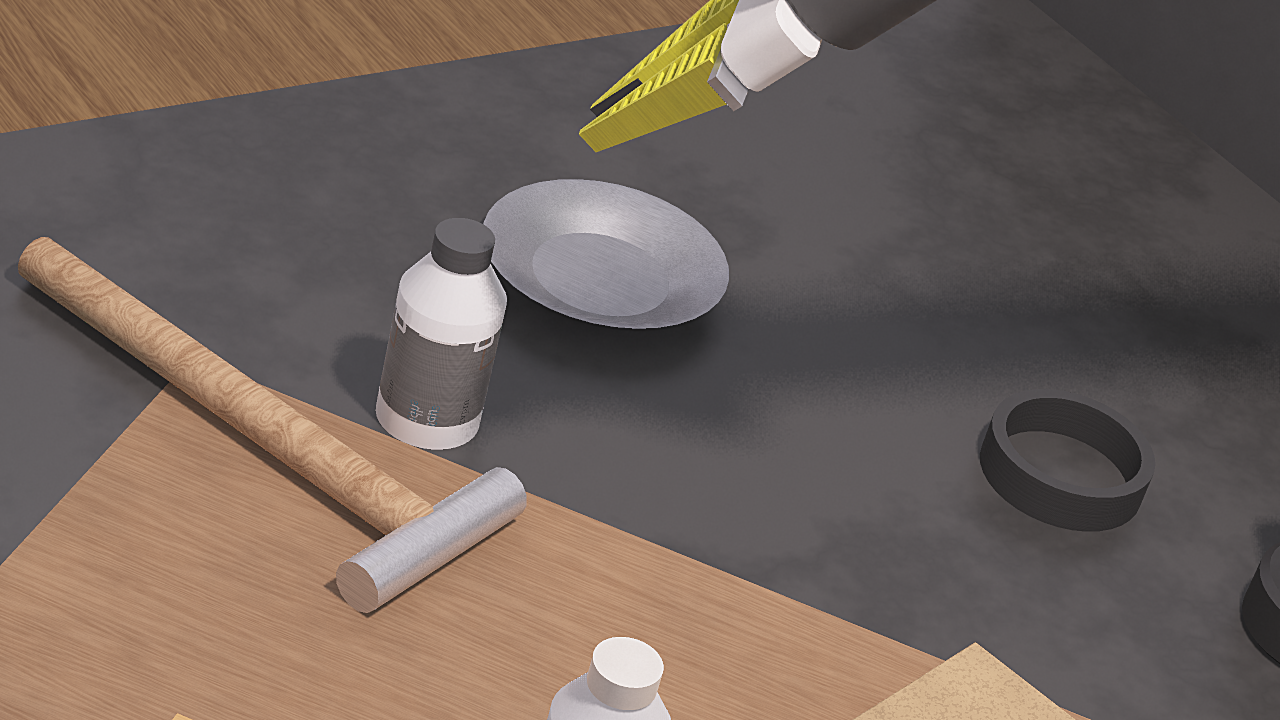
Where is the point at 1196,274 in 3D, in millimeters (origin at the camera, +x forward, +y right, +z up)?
(1680, 343, 53)

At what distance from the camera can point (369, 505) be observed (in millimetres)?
1318

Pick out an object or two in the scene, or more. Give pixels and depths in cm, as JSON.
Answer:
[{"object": "hammer", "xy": [289, 437], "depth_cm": 134.0}]

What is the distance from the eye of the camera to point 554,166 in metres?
1.625

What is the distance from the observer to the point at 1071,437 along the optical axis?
4.972 ft

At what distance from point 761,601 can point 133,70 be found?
1.912m

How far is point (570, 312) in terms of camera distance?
1.479m

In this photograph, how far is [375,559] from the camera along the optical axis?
1.275 metres

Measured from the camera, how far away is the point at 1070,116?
1805 mm

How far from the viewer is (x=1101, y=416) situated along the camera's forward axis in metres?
1.501

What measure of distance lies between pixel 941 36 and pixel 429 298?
2.060 ft

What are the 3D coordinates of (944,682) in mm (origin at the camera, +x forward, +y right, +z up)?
(1266, 142, -150)

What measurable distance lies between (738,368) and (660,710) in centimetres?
39.0

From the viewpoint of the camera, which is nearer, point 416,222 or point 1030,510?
point 1030,510

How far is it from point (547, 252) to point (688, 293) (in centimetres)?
8.4

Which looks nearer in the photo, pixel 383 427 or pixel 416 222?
pixel 383 427

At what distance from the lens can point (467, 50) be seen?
129.33 inches
